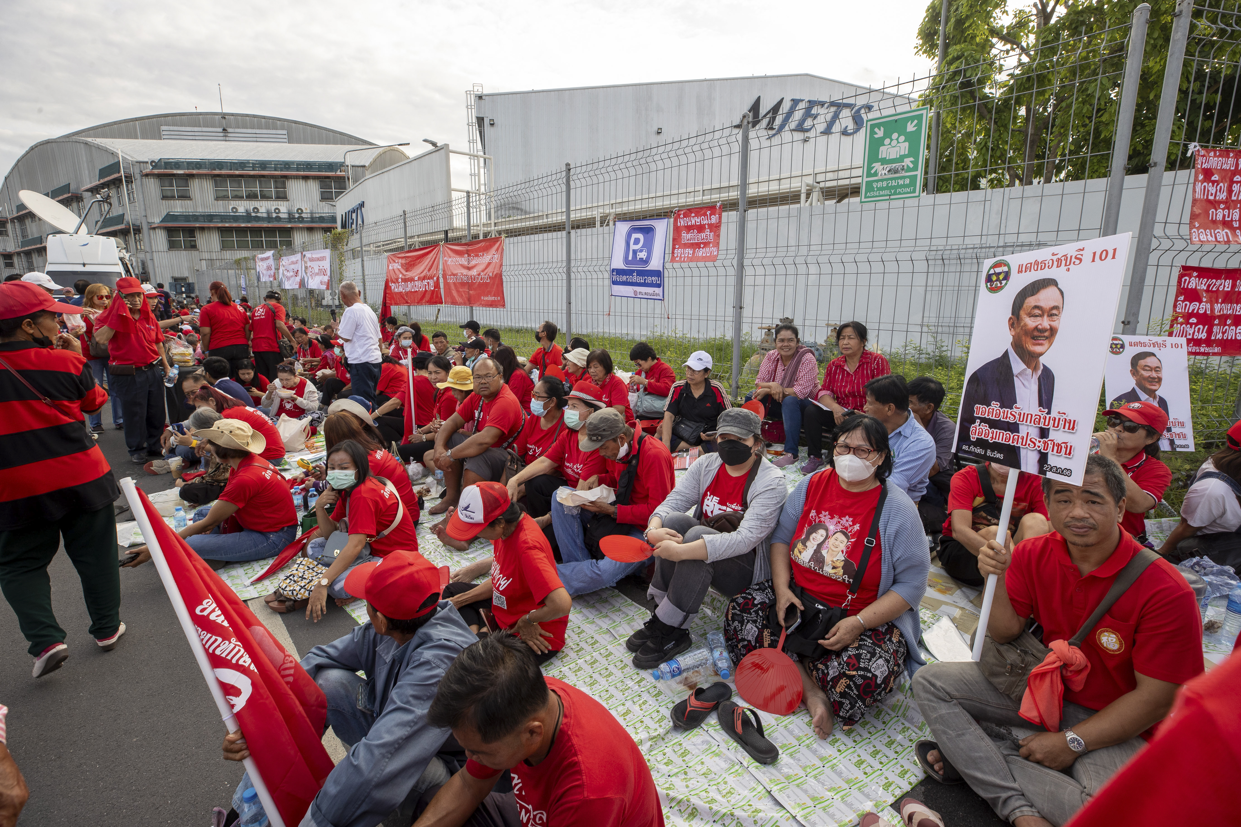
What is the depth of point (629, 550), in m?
3.648
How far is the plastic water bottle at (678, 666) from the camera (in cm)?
309.2
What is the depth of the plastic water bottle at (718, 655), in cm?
309.8
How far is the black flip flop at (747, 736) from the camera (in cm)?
263.9
